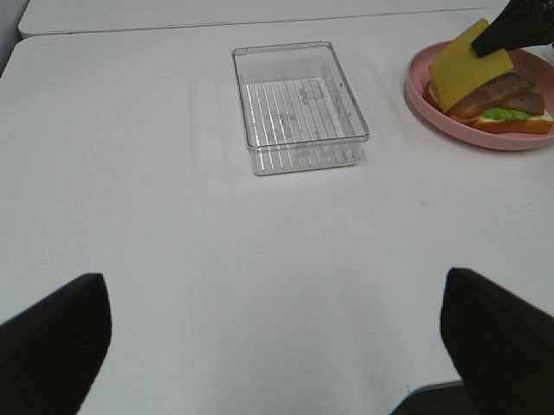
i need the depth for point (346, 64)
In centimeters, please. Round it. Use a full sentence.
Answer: Point (346, 64) is at a depth of 63 centimeters.
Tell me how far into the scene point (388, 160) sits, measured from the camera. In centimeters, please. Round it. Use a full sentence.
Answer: Point (388, 160) has a depth from the camera of 50 centimeters.
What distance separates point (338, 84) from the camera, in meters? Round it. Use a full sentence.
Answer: The camera sees point (338, 84) at a depth of 0.55 meters.
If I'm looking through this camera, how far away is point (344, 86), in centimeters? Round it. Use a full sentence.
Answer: Point (344, 86) sits 53 centimeters from the camera.
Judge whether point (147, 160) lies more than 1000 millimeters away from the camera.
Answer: Nope.
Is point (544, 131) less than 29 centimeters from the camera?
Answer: Nope.
